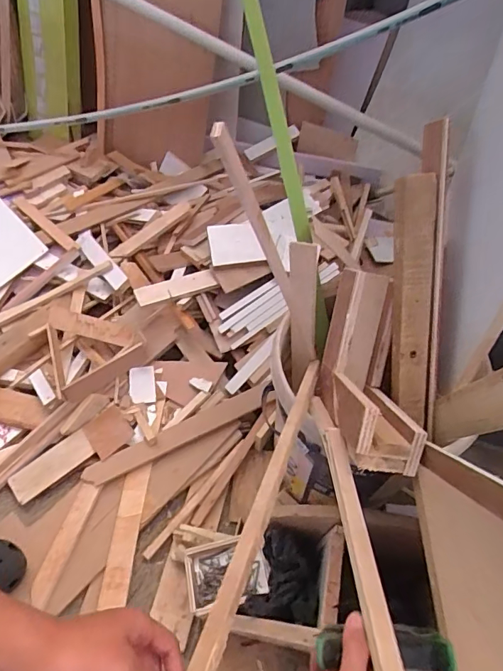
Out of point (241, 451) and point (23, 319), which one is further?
point (23, 319)

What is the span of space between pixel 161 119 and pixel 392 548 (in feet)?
4.639

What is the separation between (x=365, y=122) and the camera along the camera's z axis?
1309 millimetres

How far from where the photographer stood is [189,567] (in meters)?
0.727

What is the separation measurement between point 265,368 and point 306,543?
1.300 feet

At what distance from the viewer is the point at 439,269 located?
1.790 ft

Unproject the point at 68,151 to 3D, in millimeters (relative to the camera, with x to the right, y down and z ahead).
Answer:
(-579, -581, 1417)

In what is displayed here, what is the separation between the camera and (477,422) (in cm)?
48.7

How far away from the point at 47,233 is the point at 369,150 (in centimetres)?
95.5

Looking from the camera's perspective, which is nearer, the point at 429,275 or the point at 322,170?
the point at 429,275

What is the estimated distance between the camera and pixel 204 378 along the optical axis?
3.247ft

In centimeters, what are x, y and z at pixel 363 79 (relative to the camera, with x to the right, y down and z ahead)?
(35.5, -81.4, 142.1)

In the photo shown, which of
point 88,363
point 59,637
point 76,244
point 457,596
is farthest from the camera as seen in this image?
point 76,244

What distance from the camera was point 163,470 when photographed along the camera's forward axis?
0.885 meters

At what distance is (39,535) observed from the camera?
852mm

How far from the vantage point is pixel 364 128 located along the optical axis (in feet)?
4.358

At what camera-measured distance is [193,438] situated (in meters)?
0.910

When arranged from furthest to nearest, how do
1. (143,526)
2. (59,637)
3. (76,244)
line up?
(76,244)
(143,526)
(59,637)

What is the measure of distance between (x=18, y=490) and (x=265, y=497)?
0.672 metres

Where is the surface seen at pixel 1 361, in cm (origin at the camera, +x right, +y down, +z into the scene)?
(-53.3, 5.5, 95.9)

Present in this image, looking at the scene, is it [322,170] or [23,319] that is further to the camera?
[322,170]

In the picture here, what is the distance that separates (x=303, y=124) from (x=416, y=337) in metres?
1.052

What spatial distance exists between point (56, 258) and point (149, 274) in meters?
0.249
